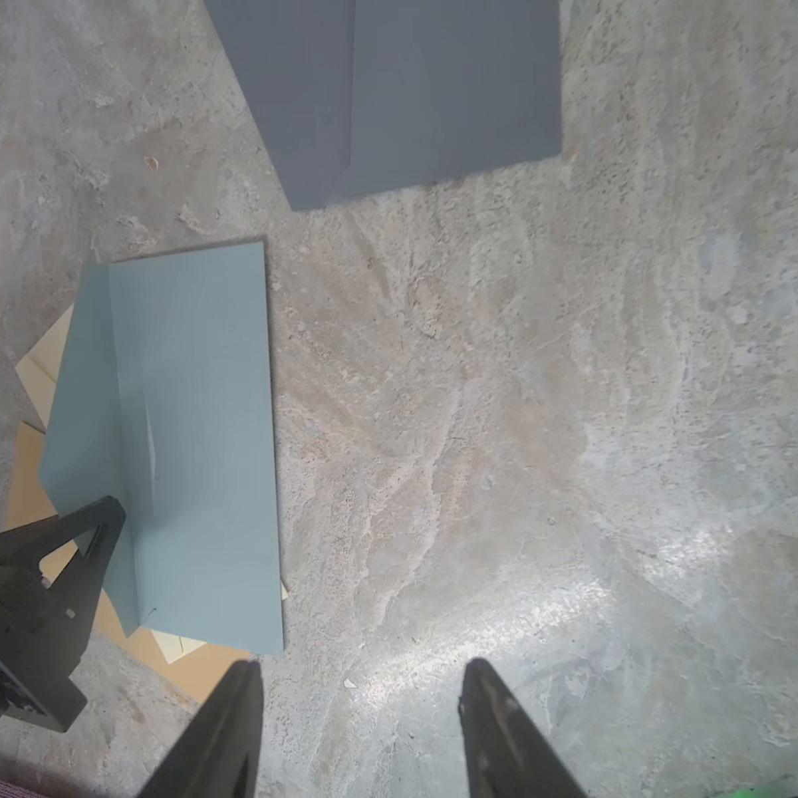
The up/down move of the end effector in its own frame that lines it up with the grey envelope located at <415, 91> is 0.124 metres up.
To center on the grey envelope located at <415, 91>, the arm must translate right.
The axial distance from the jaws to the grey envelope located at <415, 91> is 0.188 metres.
